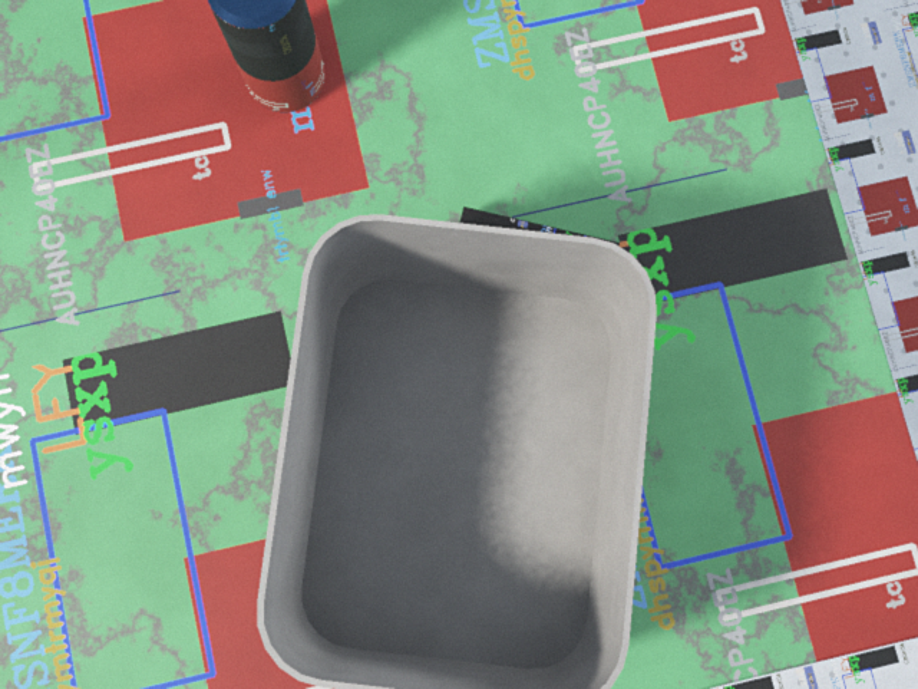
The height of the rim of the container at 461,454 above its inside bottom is 141 mm.
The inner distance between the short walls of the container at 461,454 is 234 mm.
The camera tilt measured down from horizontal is 81 degrees.
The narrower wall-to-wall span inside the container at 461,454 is 178 mm.
